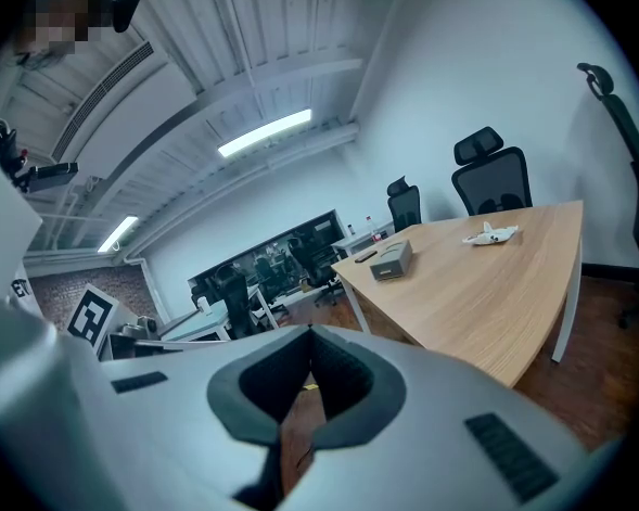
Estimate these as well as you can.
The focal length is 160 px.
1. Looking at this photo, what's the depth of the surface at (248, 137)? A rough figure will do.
1.5 metres.
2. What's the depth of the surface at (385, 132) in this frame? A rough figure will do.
1.9 metres.
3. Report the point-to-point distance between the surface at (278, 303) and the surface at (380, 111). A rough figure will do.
3.8 metres.
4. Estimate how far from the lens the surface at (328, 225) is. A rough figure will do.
3.3 metres.
